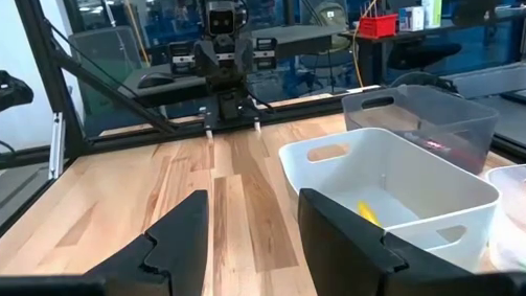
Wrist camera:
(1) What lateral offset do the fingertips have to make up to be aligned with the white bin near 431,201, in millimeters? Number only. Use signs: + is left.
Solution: -200
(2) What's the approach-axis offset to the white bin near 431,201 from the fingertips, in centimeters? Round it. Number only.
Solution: 21
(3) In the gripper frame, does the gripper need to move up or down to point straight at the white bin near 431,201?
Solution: down
